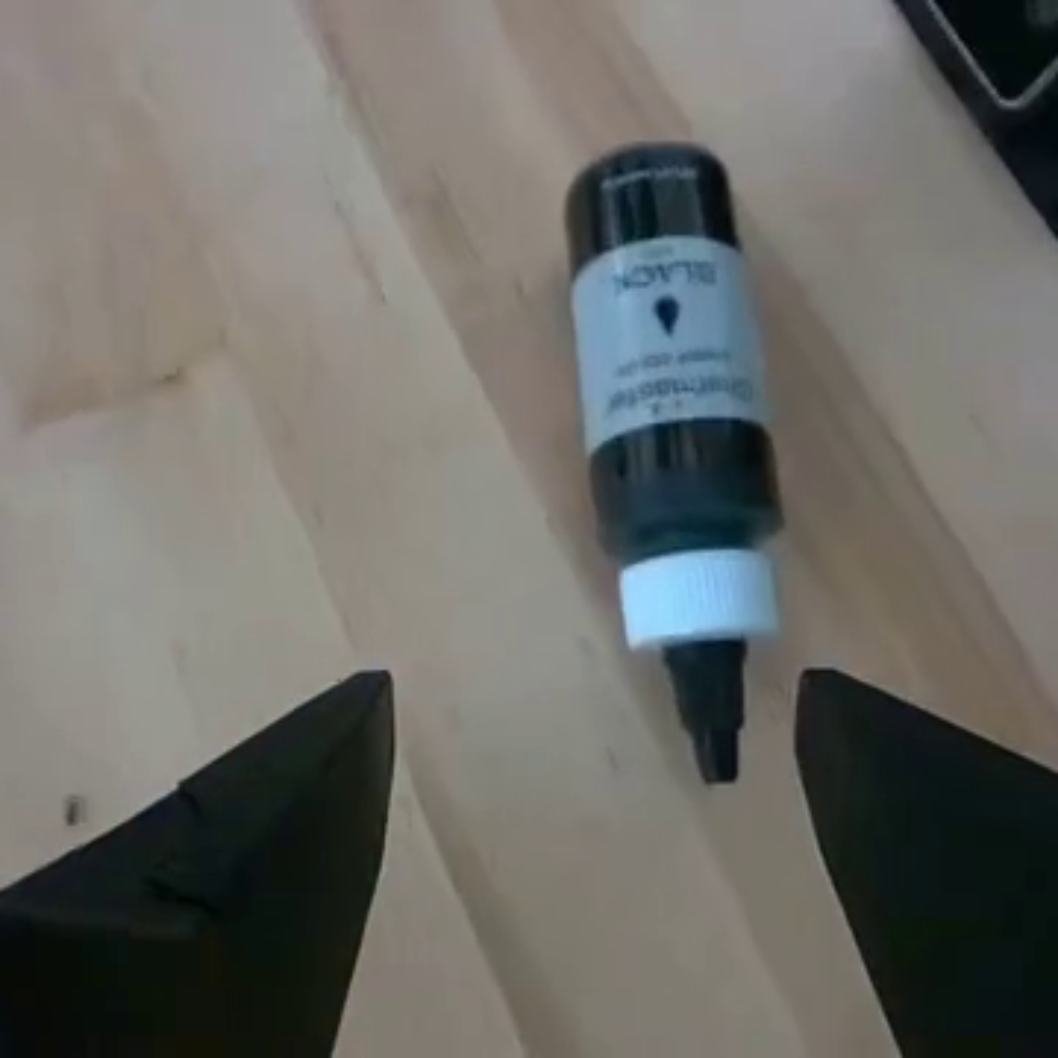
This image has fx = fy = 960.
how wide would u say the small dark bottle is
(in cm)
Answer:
3.2 cm.
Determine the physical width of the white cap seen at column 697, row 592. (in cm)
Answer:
1.5 cm.
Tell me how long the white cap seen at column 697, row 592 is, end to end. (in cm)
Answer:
2.7 cm.
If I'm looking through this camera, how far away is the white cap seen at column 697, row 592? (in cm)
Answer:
16.4 cm.
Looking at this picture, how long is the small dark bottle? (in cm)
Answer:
12.0 cm.
